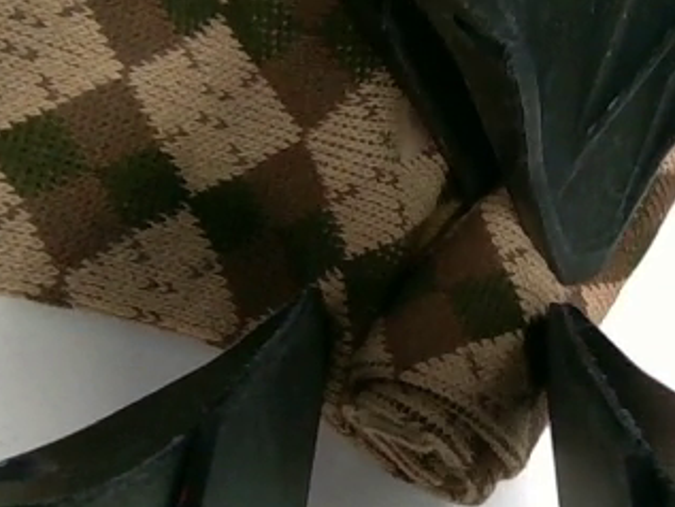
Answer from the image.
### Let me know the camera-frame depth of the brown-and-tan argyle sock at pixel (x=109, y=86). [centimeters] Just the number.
14.7

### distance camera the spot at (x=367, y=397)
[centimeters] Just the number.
14.9

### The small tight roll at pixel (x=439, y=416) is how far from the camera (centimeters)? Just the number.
14.3

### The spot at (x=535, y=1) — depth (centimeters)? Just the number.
10.2

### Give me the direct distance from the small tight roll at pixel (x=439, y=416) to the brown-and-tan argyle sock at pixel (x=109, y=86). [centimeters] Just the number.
7.9

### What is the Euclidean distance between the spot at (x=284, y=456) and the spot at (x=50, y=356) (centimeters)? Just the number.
5.2

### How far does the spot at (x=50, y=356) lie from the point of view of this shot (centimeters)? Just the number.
14.8

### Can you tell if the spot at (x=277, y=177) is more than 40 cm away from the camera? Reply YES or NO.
NO

